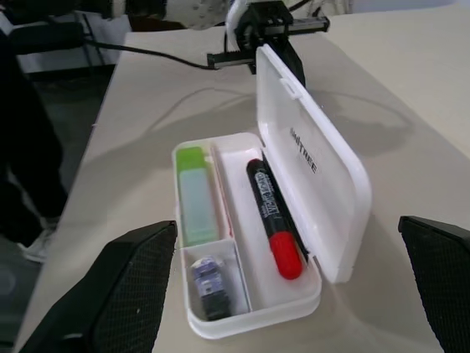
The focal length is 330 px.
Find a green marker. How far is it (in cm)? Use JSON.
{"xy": [199, 222], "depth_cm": 25.4}
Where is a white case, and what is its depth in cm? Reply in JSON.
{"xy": [321, 176], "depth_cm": 20.2}
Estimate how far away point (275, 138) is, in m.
0.30
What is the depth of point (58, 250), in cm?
25.3
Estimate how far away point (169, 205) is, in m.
0.29
